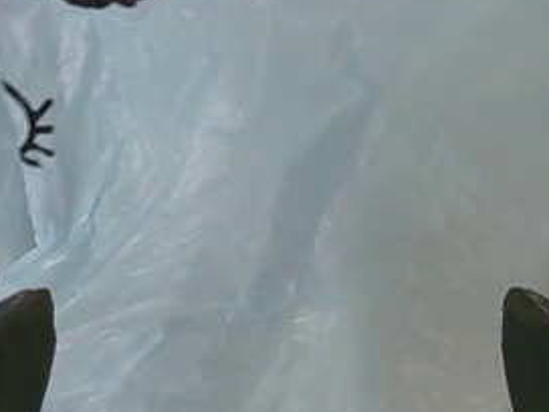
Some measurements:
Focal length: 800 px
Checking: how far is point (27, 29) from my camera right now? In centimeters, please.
20.9 centimeters.

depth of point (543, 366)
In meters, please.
0.125 meters.

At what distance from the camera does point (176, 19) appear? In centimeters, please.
19.8 centimeters.

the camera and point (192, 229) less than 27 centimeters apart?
Yes.

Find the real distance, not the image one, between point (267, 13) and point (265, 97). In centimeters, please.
2.0 centimeters.

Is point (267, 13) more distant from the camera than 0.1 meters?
Yes.

